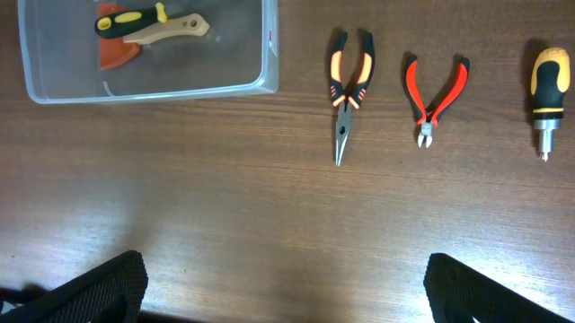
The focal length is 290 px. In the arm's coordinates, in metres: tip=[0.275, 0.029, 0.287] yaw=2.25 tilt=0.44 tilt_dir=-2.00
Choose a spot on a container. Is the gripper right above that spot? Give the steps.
Container: at (222, 64)
Where the gripper would land: (332, 178)
Error right in the picture: about -0.156 m
Error up in the picture: about 0.158 m
Picture right, in the arm's axes = (cos(yaw), sin(yaw)) = (cos(2.25), sin(2.25)) = (-0.628, 0.778)
Picture up, in the arm's axes = (-sin(yaw), cos(yaw)) = (-0.778, -0.628)
Move = error right * picture right + error up * picture up = -0.156 * (-0.628, 0.778) + 0.158 * (-0.778, -0.628) = (-0.025, -0.221) m
Target = tip + move = (0.275, 0.029) + (-0.025, -0.221) = (0.250, -0.192) m
Length of the move = sqrt((-0.025)^2 + (-0.221)^2) = 0.222 m
Lined up (within 0.02 m)? 0.222 >= 0.02, so no
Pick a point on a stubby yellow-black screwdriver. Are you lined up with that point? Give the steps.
Stubby yellow-black screwdriver: at (552, 73)
Where the gripper would land: (332, 178)
Error right in the picture: about 0.229 m
Error up in the picture: about 0.121 m
Picture right, in the arm's axes = (cos(yaw), sin(yaw)) = (cos(2.25), sin(2.25)) = (-0.628, 0.778)
Picture up, in the arm's axes = (-sin(yaw), cos(yaw)) = (-0.778, -0.628)
Move = error right * picture right + error up * picture up = 0.229 * (-0.628, 0.778) + 0.121 * (-0.778, -0.628) = (-0.238, 0.102) m
Target = tip + move = (0.275, 0.029) + (-0.238, 0.102) = (0.037, 0.131) m
Length of the move = sqrt((-0.238)^2 + 0.102^2) = 0.259 m
Lined up (within 0.02 m)? 0.259 >= 0.02, so no
